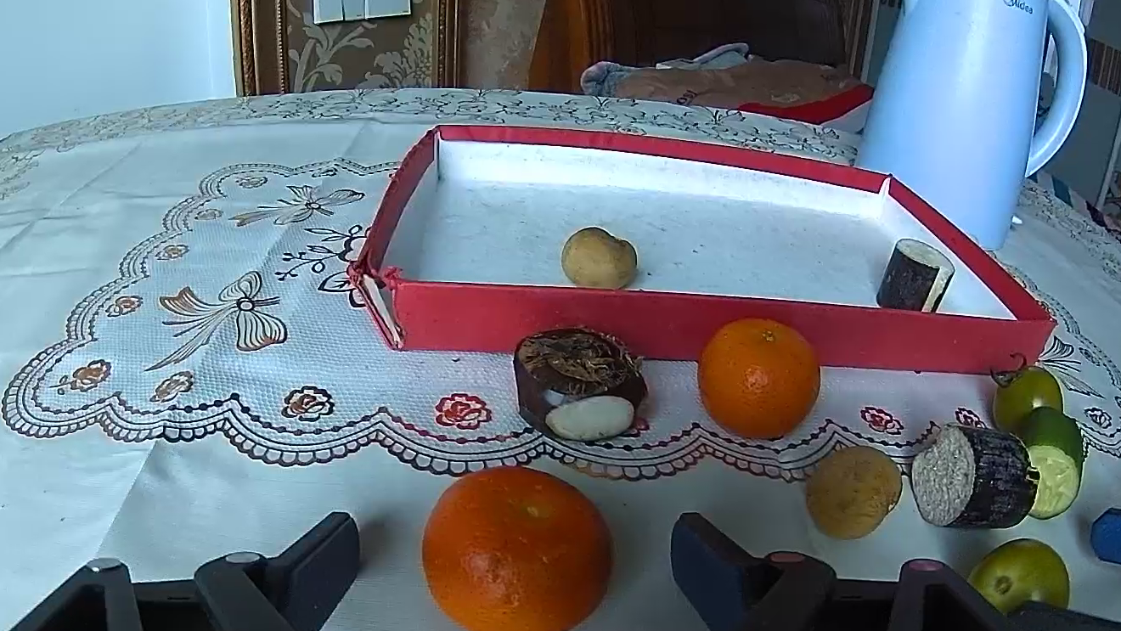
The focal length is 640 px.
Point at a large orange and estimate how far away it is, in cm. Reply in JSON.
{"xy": [517, 554], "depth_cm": 13.0}
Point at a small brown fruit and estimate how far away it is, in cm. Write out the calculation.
Location: (599, 256)
Opposite edges: (561, 256), (637, 260)
Size in the image = sqrt((637 - 561)^2 + (260 - 256)^2) = 76 px
True size: about 3.2 cm
Depth = focal length * true size / size in the image = 640 * 3.2 / 76 = 26.9 cm
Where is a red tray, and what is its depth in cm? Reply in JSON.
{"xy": [691, 337], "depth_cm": 22.5}
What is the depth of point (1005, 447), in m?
0.158
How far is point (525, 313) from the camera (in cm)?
21.5
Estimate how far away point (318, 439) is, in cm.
19.4
